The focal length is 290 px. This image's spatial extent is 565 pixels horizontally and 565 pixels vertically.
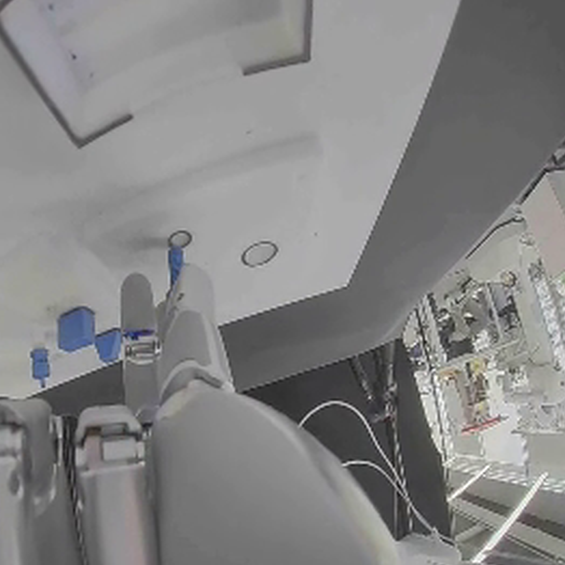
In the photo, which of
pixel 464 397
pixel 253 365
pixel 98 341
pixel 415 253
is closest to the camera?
pixel 98 341

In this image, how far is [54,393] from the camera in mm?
282

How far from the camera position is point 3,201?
0.08 m

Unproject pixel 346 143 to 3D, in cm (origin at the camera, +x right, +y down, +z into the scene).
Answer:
(3.0, -5.2, 13.2)

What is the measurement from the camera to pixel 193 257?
15.9 centimetres

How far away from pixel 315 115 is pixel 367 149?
38 millimetres

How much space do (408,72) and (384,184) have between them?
0.214ft

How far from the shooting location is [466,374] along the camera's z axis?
329.5 centimetres

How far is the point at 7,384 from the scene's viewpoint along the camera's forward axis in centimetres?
20.6

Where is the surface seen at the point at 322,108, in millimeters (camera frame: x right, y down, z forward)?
(17, -56, 113)

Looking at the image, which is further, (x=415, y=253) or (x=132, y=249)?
(x=415, y=253)

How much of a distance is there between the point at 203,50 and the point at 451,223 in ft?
0.79

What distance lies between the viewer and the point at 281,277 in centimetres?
22.2

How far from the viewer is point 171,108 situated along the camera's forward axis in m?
0.09

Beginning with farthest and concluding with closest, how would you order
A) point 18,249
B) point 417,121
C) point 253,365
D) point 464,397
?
point 464,397
point 253,365
point 417,121
point 18,249

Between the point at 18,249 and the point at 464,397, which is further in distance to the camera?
the point at 464,397

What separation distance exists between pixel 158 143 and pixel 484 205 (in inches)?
10.06

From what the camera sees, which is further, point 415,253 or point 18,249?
point 415,253

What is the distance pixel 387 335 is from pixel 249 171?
52.8cm

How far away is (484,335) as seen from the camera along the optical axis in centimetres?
328.4

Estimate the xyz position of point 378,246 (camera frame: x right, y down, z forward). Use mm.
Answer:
(78, -25, 237)

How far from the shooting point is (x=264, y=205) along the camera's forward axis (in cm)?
14.8

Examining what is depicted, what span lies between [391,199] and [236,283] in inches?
4.49
